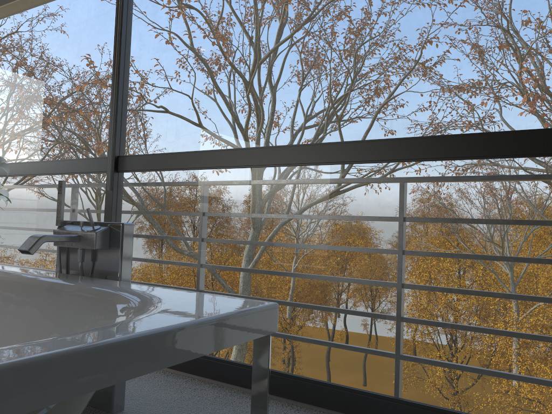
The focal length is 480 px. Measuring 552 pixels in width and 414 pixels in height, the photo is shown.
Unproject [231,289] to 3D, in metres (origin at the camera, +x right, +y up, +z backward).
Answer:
(-1.31, -2.58, -14.09)

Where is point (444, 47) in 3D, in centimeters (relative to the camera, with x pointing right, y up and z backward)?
(124, 114, -350)

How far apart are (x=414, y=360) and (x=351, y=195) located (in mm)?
2050

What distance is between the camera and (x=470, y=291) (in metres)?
4.76

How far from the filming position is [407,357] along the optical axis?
4.59 metres

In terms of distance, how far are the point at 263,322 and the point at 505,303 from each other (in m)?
50.9

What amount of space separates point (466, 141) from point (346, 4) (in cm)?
245

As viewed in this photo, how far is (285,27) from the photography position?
387cm

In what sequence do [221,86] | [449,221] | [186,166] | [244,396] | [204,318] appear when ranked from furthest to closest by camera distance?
1. [449,221]
2. [221,86]
3. [186,166]
4. [244,396]
5. [204,318]

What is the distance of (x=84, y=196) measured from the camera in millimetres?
4427

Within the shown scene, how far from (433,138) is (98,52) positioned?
3854 millimetres

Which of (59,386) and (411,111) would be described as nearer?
(59,386)

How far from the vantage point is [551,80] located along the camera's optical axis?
3.27 metres

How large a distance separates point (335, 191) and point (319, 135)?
275 centimetres

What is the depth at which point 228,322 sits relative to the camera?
3.87ft

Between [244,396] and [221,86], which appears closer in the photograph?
[244,396]

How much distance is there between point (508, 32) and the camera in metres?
12.8

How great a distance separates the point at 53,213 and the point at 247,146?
28.8 ft

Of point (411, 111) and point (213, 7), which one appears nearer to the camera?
point (411, 111)

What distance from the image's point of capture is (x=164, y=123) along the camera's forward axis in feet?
13.5

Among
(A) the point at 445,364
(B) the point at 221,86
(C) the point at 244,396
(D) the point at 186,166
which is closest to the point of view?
(C) the point at 244,396

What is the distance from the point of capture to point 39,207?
475 centimetres

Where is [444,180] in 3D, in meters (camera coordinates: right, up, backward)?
(1.70, 0.21, -4.80)
